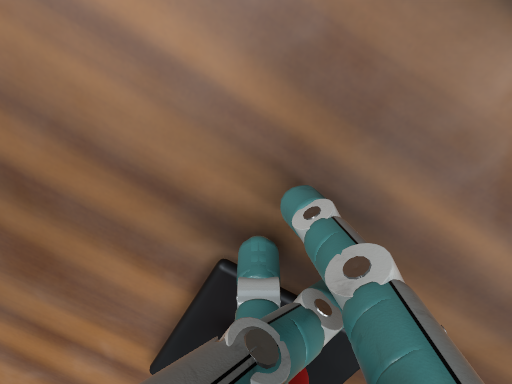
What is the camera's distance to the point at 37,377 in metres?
0.219

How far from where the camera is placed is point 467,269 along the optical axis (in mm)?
152

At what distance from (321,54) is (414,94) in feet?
0.127

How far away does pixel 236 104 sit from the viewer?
0.426 feet

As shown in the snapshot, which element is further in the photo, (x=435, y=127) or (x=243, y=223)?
(x=243, y=223)

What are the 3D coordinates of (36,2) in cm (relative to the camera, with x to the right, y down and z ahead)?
(-8.3, -7.1, 12.1)

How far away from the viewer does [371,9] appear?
112 millimetres

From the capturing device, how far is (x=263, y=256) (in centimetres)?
13.4

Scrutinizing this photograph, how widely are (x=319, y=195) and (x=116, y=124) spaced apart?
91mm

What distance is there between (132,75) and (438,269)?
16.2cm

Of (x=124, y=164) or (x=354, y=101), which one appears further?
(x=124, y=164)

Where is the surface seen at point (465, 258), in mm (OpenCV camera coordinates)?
(98, 31, 150)

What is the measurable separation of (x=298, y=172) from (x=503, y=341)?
0.144m

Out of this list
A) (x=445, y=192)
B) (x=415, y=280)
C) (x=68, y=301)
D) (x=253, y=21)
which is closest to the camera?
(x=253, y=21)

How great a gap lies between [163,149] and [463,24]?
0.403ft

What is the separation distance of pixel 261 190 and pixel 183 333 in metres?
0.094

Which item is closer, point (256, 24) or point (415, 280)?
point (256, 24)

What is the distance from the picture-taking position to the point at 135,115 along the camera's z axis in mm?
136

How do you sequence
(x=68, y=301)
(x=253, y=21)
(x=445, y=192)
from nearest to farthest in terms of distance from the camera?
(x=253, y=21)
(x=445, y=192)
(x=68, y=301)

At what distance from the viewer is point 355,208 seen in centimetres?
14.4

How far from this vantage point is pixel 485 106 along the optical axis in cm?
12.2

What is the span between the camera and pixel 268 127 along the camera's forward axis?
0.435 feet

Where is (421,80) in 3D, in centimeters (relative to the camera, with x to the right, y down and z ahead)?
(6.2, -4.2, 12.0)
